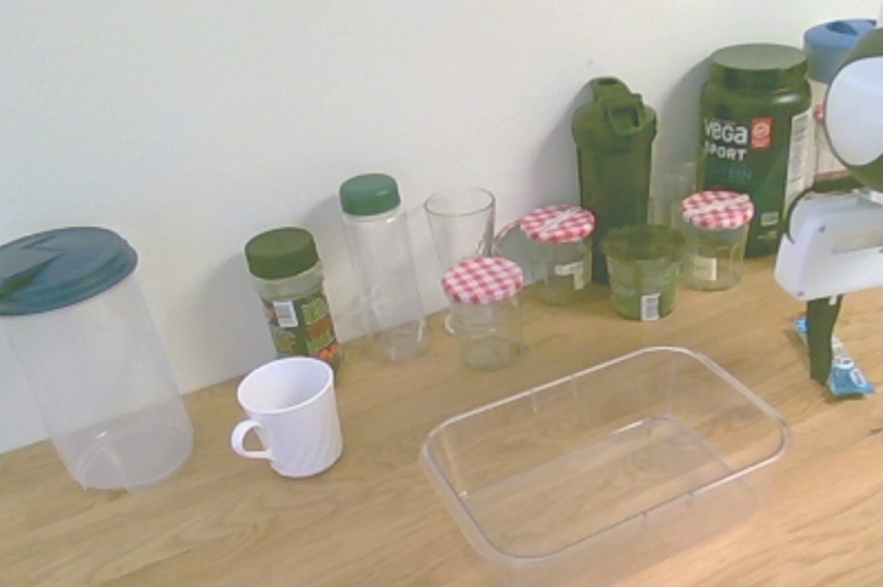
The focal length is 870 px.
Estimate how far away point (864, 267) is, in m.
0.714
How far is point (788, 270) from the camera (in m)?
0.703
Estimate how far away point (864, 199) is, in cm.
68.5
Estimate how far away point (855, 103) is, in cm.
53.7
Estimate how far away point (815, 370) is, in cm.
78.9
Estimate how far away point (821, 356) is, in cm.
76.6
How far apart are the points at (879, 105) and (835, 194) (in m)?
0.166
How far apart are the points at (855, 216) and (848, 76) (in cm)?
16.1
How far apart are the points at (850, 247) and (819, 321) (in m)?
0.072
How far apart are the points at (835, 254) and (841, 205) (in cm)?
3.9
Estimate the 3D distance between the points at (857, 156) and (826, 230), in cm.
13.6
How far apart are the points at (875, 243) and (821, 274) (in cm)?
5.1
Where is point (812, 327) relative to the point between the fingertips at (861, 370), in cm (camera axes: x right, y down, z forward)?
-5.7, -3.5, -3.9
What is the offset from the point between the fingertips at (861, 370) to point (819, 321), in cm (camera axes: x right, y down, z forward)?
-5.6, -4.0, -5.6
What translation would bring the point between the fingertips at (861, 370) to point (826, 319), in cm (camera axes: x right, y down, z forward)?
-5.2, -4.1, -6.1
